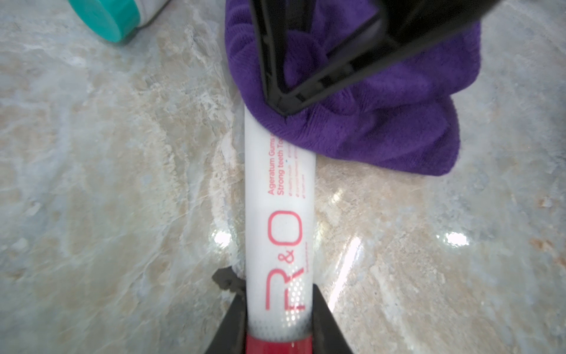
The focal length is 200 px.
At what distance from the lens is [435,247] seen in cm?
11.9

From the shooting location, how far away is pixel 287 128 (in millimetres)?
94

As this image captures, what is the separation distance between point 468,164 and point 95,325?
231 millimetres

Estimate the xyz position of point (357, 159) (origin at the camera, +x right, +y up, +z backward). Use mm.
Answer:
(45, 10, -115)

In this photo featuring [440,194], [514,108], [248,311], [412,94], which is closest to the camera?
[248,311]

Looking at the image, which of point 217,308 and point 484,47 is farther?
point 484,47

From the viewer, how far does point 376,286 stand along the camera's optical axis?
0.108 meters

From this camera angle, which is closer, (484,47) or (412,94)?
(412,94)

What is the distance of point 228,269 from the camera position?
0.329 ft

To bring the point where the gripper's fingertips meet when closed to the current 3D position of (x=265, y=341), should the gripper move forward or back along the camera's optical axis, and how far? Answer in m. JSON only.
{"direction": "back", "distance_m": 0.020}

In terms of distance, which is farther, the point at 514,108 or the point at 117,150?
the point at 514,108

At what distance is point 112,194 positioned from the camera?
0.103 metres

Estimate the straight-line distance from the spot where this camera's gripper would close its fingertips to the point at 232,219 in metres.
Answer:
0.041

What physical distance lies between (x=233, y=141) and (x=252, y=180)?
3.7 centimetres

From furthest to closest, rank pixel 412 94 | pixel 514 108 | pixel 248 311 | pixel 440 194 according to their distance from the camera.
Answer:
pixel 514 108
pixel 440 194
pixel 412 94
pixel 248 311

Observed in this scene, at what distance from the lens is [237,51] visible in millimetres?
100

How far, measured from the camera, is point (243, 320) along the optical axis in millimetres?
74

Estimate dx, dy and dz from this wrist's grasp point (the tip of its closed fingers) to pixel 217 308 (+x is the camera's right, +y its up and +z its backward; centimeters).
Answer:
(-3.0, -0.8, 0.0)

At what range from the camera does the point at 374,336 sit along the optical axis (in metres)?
0.101

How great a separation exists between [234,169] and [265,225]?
43 millimetres

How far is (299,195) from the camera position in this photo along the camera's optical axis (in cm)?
9.1

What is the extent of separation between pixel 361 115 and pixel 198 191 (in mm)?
97

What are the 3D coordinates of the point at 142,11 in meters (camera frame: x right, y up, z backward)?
(-0.082, 0.093, -0.118)

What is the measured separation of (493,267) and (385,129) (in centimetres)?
10.4

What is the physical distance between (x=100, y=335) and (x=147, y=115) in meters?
0.104

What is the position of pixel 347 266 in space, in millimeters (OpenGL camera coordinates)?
(37, -46, -109)

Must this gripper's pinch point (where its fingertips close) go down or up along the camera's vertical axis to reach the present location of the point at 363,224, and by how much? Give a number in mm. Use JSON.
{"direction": "up", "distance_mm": 24}
